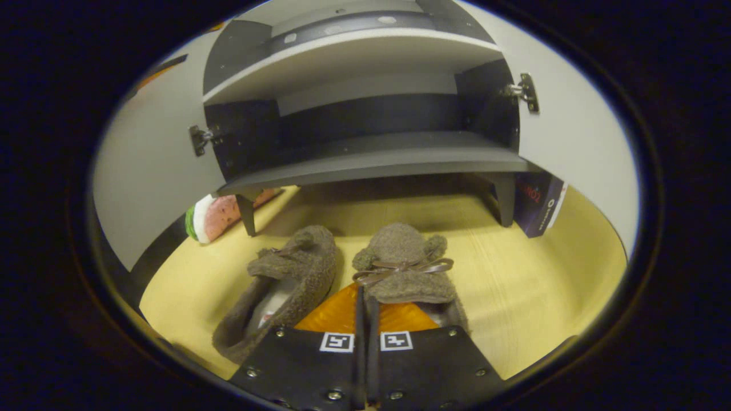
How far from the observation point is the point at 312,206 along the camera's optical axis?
1.240ft

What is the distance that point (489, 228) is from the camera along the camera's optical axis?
9.53 inches

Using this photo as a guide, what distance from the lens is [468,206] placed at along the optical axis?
0.974ft

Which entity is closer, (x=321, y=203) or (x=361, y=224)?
(x=361, y=224)

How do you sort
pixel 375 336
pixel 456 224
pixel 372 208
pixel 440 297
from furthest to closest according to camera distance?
pixel 372 208
pixel 456 224
pixel 440 297
pixel 375 336

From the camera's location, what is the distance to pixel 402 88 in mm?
327

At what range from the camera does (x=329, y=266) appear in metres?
0.183

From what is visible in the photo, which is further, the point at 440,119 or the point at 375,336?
the point at 440,119

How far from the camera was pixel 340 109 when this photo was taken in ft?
1.228

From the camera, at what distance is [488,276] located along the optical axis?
0.175 m

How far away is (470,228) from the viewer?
0.824ft

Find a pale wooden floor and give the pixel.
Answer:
(542, 285)

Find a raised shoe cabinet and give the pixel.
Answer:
[365, 154]

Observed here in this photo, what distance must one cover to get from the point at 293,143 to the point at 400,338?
1.648 feet

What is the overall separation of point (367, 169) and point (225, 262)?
32.4 centimetres

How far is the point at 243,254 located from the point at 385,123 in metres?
0.442

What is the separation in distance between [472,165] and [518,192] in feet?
0.437

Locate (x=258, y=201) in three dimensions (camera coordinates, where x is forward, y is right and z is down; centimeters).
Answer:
(41.2, -27.8, -2.4)

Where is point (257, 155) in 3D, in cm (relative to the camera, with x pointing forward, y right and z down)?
(32.9, -23.7, -13.5)
